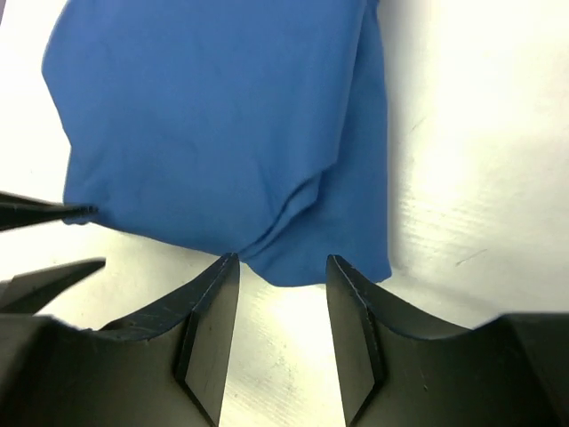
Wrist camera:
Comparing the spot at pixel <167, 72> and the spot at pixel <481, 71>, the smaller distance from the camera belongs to the spot at pixel <481, 71>.
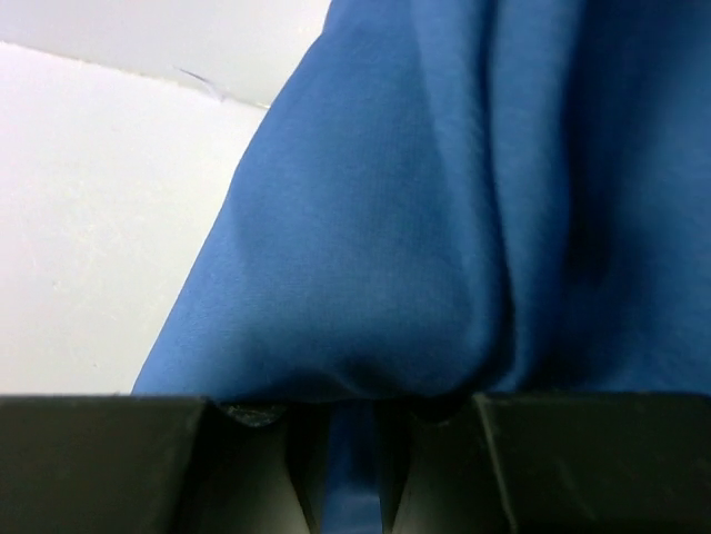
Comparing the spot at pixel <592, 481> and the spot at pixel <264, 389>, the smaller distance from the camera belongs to the spot at pixel <592, 481>.
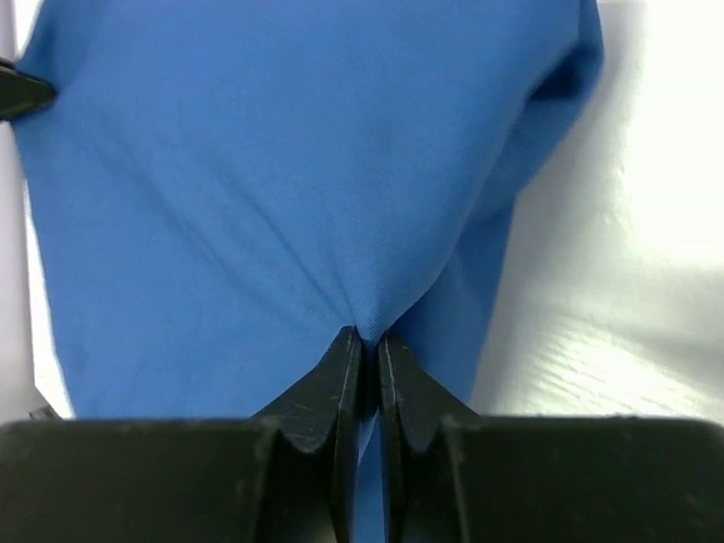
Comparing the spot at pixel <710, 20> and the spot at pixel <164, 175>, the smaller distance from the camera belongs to the spot at pixel <710, 20>.
